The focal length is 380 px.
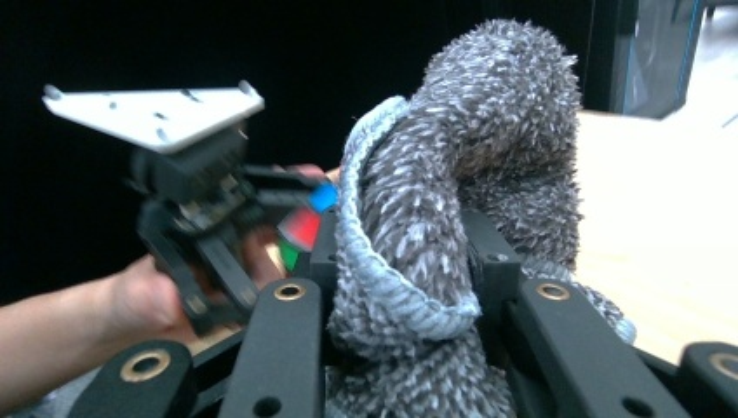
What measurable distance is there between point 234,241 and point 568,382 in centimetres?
18.0

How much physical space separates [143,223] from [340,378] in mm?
161

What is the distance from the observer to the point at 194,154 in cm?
17.3

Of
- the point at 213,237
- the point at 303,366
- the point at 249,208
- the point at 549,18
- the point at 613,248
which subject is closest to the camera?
the point at 303,366

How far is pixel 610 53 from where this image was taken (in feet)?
3.877

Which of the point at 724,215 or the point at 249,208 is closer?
the point at 249,208

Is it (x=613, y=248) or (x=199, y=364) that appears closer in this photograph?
(x=199, y=364)

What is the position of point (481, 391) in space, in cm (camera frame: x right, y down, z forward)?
(2.0, 3.2, 6.5)

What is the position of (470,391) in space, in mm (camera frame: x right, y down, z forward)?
(18, 31, 65)

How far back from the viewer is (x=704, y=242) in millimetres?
284

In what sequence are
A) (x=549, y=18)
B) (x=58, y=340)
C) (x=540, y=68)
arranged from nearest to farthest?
1. (x=540, y=68)
2. (x=58, y=340)
3. (x=549, y=18)

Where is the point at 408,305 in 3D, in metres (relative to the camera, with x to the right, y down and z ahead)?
(0.007, 0.017, 0.066)

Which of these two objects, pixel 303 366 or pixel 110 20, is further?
pixel 110 20

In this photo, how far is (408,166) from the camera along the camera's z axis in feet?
0.251

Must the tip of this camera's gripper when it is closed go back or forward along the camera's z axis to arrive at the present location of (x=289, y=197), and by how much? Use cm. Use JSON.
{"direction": "forward", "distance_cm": 10.7}

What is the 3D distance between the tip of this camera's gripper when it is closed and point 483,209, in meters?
0.026

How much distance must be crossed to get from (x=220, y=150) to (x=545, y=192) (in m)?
0.142

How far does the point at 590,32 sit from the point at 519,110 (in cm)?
136.2

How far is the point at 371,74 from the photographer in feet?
3.453

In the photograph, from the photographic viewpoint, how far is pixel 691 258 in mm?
275

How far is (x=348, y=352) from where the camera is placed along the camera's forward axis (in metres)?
0.073

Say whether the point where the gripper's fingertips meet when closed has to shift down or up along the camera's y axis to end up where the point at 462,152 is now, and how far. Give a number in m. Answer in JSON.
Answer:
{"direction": "up", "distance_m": 0.019}

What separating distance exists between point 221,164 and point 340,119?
0.858 metres

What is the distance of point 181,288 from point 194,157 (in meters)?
0.059

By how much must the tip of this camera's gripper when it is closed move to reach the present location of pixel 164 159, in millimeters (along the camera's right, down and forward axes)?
(-99, -28, 54)

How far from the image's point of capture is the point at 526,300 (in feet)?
0.227

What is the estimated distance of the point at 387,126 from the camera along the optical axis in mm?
85
